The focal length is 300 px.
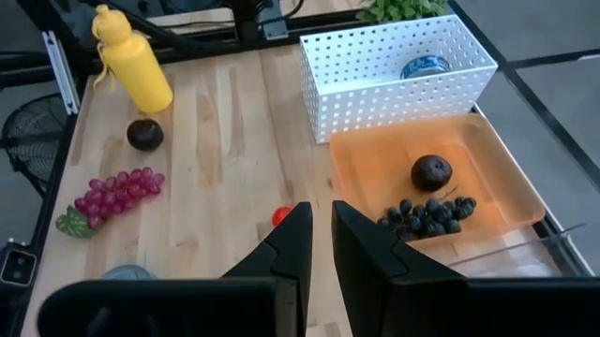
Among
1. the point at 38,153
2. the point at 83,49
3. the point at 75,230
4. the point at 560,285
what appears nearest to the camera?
the point at 560,285

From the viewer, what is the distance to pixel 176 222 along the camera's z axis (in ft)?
1.537

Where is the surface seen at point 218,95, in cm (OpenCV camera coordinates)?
(-16.0, -14.5, 61.4)

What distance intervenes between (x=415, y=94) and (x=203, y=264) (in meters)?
0.408

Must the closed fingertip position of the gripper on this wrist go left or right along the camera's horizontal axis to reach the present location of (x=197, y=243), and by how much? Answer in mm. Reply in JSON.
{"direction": "left", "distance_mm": 160}

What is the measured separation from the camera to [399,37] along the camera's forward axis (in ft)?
1.795

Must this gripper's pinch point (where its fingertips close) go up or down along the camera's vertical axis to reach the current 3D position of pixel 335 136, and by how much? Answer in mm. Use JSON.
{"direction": "up", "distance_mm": 65}

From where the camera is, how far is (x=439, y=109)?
20.39 inches

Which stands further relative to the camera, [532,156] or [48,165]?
[532,156]

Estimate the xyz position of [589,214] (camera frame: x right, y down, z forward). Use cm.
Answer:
(130.3, 21.6, 135.2)

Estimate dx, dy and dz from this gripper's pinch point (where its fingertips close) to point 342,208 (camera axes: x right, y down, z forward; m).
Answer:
(0.004, -0.005, -0.010)

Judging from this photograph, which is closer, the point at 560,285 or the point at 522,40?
the point at 560,285

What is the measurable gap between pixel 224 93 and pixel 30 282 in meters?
0.429

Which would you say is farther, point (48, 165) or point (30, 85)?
point (48, 165)

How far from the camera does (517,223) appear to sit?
1.332 feet

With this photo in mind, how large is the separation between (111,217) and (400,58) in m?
0.581

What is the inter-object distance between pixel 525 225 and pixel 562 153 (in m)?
1.527

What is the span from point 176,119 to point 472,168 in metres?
0.535

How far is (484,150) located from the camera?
49.3 cm

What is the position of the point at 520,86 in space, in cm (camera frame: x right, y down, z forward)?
(132.2, -47.7, 179.2)

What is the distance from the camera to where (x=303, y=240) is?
75 mm

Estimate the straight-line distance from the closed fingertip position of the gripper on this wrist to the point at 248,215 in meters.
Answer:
0.377

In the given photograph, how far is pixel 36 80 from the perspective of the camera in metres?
0.645

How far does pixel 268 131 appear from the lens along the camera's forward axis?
22.04 inches

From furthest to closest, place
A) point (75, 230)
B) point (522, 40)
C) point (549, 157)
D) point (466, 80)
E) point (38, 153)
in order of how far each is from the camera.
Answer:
1. point (522, 40)
2. point (549, 157)
3. point (38, 153)
4. point (466, 80)
5. point (75, 230)

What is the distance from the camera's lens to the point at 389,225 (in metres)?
0.419

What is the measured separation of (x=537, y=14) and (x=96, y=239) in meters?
2.929
